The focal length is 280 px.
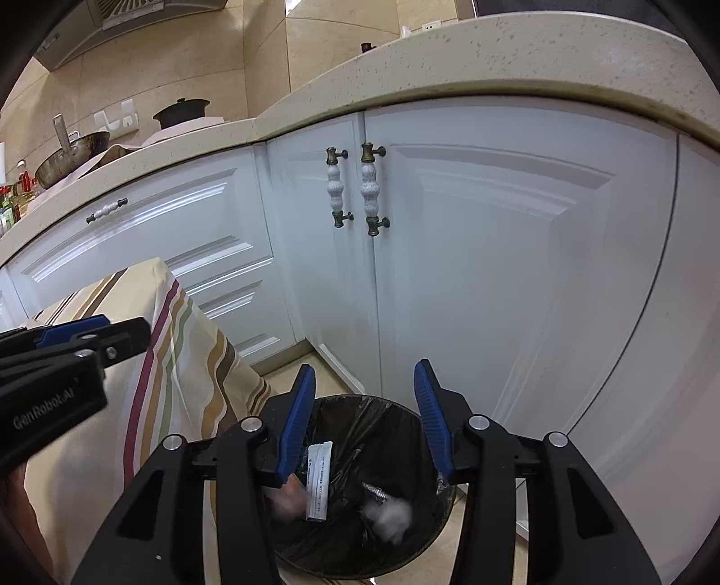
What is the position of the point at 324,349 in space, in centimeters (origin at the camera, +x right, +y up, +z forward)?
(-11.5, -13.6, 79.2)

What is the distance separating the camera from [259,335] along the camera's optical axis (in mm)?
807

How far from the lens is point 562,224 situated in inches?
6.65

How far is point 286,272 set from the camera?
2.544 feet

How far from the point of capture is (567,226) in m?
0.166

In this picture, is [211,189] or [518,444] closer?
[518,444]

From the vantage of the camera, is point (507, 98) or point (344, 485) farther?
point (344, 485)

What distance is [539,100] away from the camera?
0.132 meters

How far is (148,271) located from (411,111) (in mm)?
410

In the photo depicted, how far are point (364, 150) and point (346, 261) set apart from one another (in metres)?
0.218

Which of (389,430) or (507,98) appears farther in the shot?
(389,430)

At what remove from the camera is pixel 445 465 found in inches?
2.65

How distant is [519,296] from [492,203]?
8.9 centimetres

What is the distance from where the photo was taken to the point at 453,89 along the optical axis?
0.173 metres

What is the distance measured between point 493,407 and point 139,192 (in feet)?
2.569

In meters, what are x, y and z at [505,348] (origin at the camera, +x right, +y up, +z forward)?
(0.151, -0.048, 0.266)

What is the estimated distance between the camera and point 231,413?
0.358 metres
